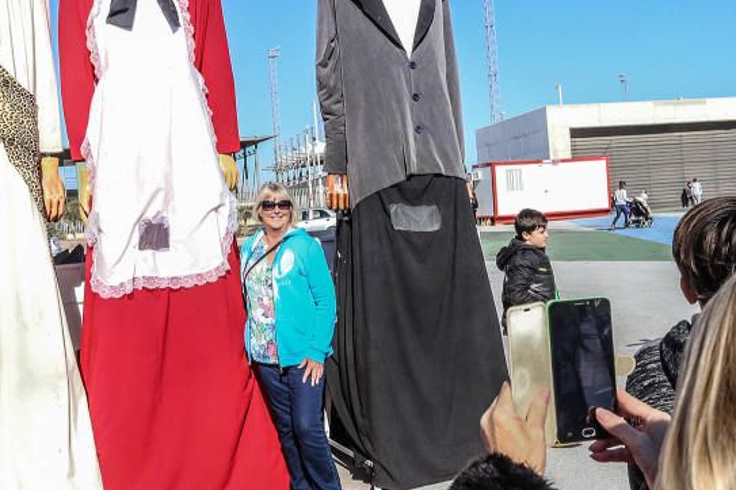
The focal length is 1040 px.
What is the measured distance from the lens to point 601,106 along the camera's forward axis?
1881 inches

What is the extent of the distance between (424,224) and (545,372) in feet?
10.5

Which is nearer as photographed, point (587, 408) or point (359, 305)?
point (587, 408)

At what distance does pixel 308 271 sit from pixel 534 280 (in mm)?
1892

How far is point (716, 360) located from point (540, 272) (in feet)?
16.8

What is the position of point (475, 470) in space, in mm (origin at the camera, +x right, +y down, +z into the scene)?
(177, 372, 1712)

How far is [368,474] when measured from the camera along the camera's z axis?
572cm

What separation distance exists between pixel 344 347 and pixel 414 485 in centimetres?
84

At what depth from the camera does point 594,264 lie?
17.5m

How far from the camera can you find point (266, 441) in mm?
5320

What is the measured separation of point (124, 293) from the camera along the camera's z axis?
5.07m

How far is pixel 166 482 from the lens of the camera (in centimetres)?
515

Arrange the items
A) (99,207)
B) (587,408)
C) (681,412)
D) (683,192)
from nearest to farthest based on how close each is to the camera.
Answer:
(681,412), (587,408), (99,207), (683,192)

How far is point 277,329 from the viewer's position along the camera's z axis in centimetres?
505

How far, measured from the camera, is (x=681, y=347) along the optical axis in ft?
8.19

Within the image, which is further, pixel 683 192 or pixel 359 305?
pixel 683 192

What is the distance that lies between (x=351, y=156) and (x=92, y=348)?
166cm

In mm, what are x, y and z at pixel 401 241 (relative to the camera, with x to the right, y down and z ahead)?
(185, -18, 5626)

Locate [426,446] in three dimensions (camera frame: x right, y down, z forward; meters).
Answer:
(0.32, 1.09, 5.61)

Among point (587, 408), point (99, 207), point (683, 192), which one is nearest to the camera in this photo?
point (587, 408)

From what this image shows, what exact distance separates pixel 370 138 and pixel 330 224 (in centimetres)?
2179

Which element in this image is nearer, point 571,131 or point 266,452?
point 266,452

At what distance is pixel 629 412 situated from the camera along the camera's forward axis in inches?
85.5
